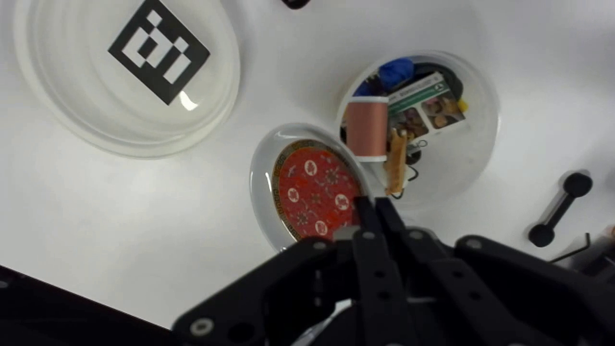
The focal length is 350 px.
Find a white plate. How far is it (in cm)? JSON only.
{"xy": [98, 110], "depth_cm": 27.1}
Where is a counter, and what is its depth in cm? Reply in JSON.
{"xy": [192, 216], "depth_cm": 32.5}
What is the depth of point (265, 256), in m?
0.352
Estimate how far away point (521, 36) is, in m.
0.296
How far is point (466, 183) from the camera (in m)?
0.346
